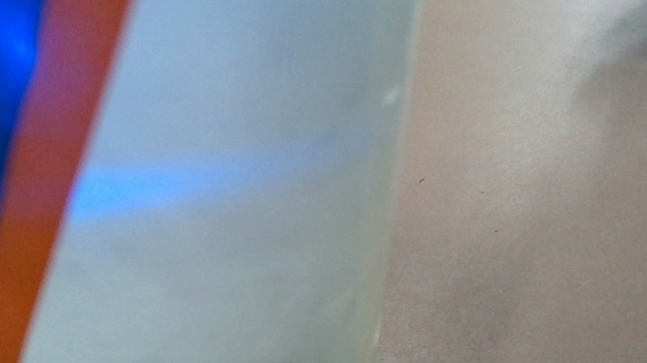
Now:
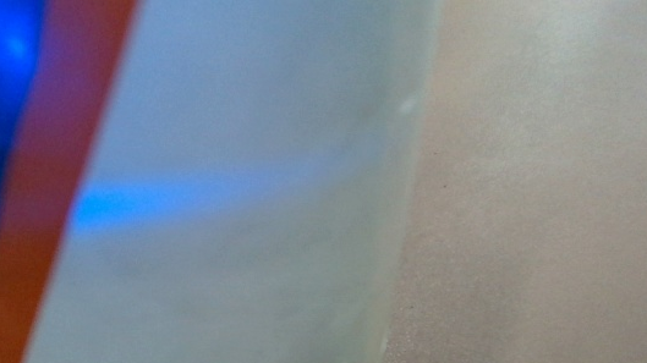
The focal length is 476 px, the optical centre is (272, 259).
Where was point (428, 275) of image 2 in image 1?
[485, 338]
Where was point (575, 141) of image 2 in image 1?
[636, 178]
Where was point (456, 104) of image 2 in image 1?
[500, 135]
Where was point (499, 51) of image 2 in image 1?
[542, 75]
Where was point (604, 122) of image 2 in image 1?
out of view
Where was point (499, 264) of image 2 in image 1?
[565, 325]
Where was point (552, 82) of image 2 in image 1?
[603, 110]
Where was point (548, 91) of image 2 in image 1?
[600, 120]
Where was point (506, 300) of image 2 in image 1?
out of view
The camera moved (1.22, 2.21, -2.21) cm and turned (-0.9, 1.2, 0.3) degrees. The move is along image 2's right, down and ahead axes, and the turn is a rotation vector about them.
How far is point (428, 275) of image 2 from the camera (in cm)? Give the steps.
In image 1: (485, 338)
Lens distortion: small
With the camera's turn undone = (485, 338) rotated by (0.9, -1.2, -0.3) degrees = (473, 329)
Shift in y = 329 − 275 = 54 px
Pixels from centre = 329 − 259 = 70 px
Depth = (focal length × move down − pixels from centre × move ahead) ÷ shift = (476 × 2.21 − 70 × (-2.21)) ÷ 54 = (1051.96 − (-154.7)) ÷ 54 = 1206.66 ÷ 54 = 22.3 cm
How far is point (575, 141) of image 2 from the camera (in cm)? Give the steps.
In image 1: (636, 178)
Lens distortion: small
With the camera's turn undone = (636, 178) rotated by (0.9, -1.2, -0.3) degrees = (621, 170)
Shift in x = 621 − 575 = 46 px
Pixels from centre = 621 − 272 = 349 px
Depth = (focal length × move right − pixels from centre × move ahead) ÷ shift = (476 × 1.22 − 349 × (-2.21)) ÷ 46 = (580.72 − (-771.29)) ÷ 46 = 1352.01 ÷ 46 = 29.4 cm
